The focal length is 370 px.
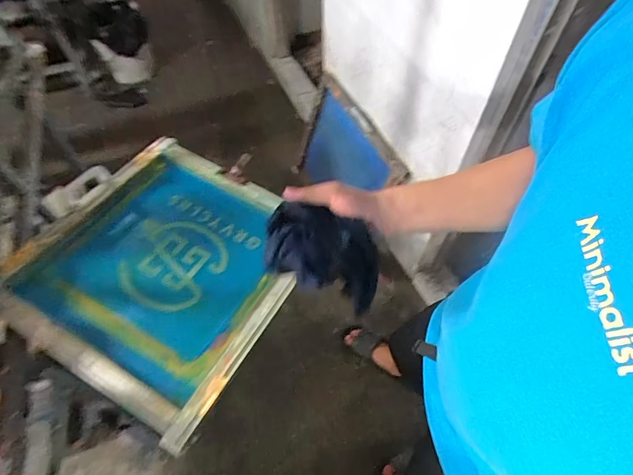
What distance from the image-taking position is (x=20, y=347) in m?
0.731

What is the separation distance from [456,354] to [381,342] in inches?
37.85

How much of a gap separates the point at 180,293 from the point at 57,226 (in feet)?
1.170

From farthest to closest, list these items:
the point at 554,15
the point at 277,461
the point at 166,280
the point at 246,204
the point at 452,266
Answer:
1. the point at 452,266
2. the point at 277,461
3. the point at 246,204
4. the point at 166,280
5. the point at 554,15

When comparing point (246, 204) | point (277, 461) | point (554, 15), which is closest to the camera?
point (554, 15)

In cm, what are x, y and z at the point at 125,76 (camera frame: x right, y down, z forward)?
(-117.8, -98.9, 235.4)

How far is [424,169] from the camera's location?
3.977 feet

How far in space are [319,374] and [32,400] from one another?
35.09 inches

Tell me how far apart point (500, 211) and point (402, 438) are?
1188 mm

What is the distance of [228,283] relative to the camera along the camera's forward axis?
2.749ft

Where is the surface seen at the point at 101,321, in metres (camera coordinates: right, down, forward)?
(-0.440, 0.173, 0.755)

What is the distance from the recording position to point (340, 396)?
1.389 metres

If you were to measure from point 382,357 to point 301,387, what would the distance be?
330 mm

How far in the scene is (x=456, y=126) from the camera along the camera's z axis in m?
1.134

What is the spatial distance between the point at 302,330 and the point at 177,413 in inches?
31.06

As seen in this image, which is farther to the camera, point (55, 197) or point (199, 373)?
point (55, 197)

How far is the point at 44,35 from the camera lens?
6.274ft

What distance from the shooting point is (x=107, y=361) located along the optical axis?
2.265ft

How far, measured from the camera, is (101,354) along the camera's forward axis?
0.701m

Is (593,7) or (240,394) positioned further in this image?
(240,394)

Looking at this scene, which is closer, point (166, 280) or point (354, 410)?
point (166, 280)

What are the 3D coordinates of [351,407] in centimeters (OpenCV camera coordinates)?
(13.7, 65.7, 137.9)

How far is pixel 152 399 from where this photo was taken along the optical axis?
0.653 metres
